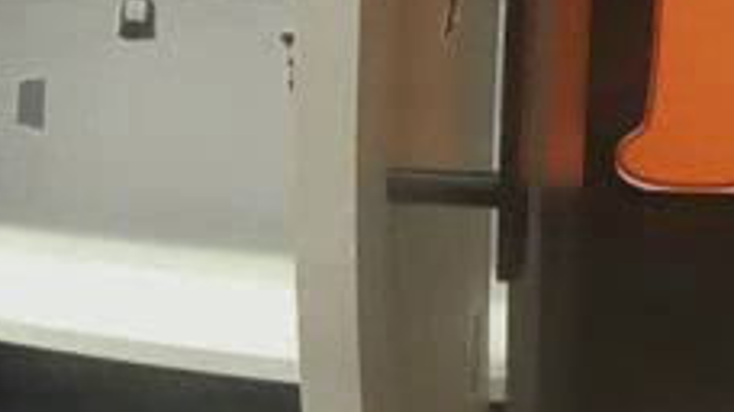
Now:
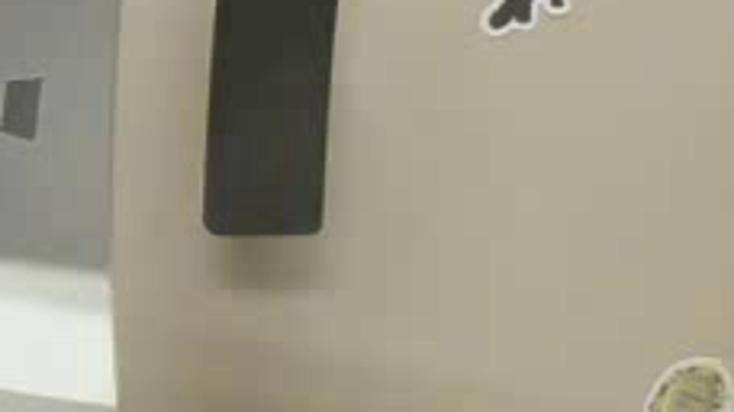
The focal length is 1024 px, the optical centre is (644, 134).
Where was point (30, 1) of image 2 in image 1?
[34, 16]
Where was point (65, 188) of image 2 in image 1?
[74, 166]
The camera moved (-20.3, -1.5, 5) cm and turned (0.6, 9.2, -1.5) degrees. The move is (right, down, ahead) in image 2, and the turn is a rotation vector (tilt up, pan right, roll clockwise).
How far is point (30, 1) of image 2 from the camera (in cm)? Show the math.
In image 1: (34, 16)
Lens distortion: too large to triangulate
Depth by eye ≈ 63.2 cm
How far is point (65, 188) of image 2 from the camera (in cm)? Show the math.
In image 1: (74, 166)
Lens distortion: too large to triangulate
Depth by eye ≈ 65.6 cm
